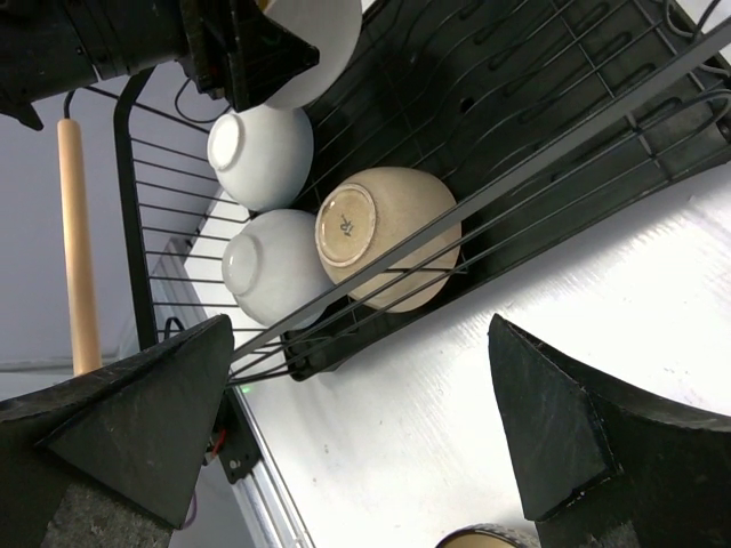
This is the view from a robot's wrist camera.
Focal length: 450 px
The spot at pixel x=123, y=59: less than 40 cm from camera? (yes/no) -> yes
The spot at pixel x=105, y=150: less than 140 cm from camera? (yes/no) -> yes
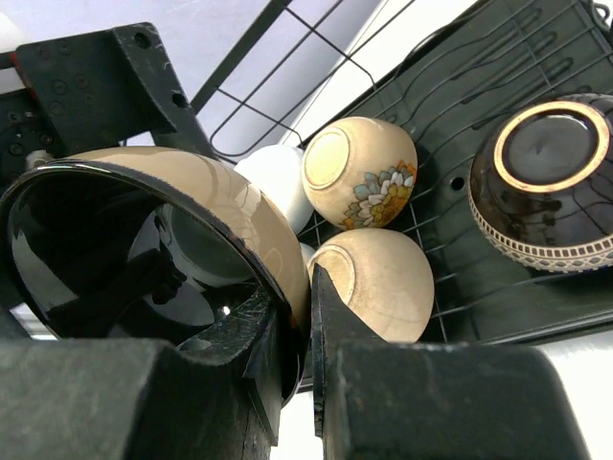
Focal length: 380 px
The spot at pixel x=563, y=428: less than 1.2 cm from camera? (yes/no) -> no
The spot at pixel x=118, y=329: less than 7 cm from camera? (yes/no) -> no
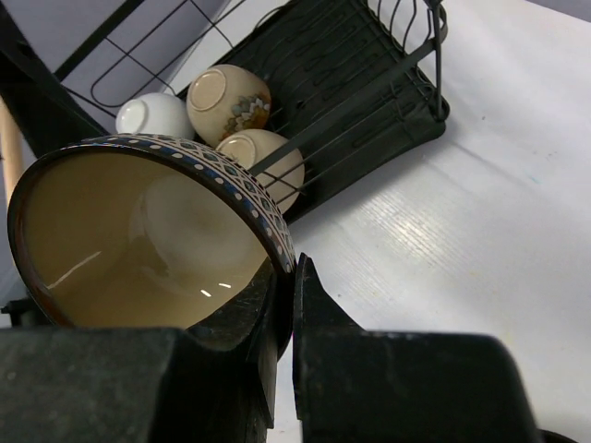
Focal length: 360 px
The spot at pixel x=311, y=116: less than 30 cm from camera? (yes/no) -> no
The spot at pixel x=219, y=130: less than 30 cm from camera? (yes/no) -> no
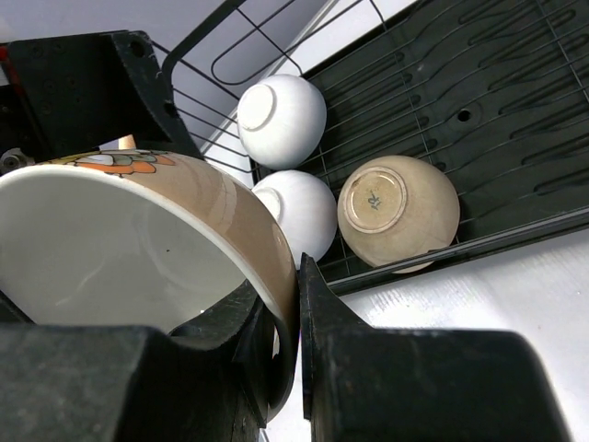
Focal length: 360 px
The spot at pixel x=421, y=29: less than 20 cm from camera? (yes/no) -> no
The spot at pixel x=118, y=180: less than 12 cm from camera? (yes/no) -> yes
